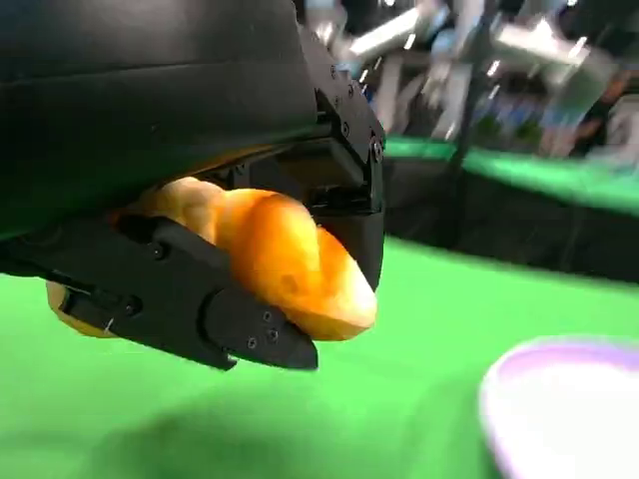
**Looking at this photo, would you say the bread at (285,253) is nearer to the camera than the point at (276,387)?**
Yep

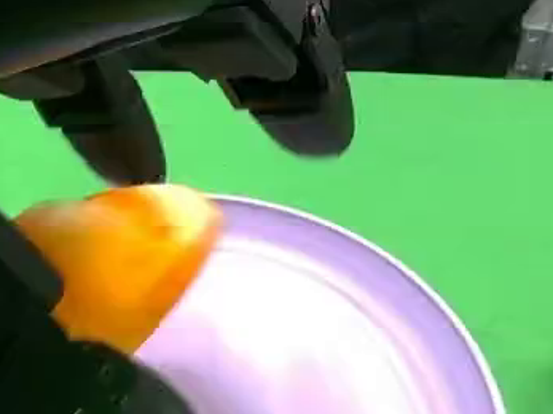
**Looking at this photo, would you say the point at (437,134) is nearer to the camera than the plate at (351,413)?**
Nope

